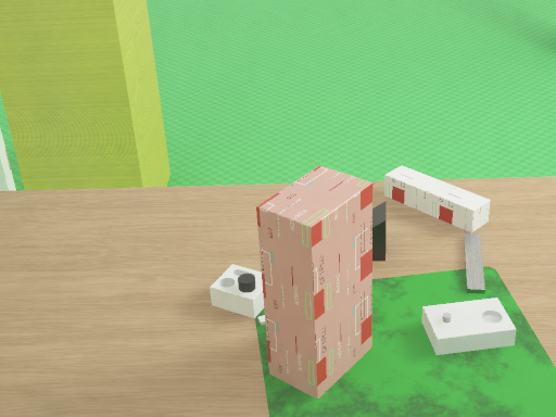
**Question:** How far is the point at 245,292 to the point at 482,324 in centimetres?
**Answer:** 29.5

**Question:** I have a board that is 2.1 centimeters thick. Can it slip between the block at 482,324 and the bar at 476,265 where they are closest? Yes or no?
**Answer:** Yes.

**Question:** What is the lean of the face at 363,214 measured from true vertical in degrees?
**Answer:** 0

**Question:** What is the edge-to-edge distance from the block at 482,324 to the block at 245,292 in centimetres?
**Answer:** 19.7

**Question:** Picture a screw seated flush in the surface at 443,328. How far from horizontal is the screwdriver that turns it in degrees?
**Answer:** 89

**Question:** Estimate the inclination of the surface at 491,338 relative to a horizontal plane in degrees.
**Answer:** 89

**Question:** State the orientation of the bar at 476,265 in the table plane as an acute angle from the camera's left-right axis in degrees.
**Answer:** 81

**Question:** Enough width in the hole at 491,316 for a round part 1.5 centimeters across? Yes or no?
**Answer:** Yes.

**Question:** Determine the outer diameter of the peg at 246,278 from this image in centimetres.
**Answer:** 2.3

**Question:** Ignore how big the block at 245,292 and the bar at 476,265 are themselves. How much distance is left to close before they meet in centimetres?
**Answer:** 25.1

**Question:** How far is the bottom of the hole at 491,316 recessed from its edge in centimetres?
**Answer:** 0.7

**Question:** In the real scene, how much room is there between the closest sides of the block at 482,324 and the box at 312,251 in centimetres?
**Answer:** 7.2

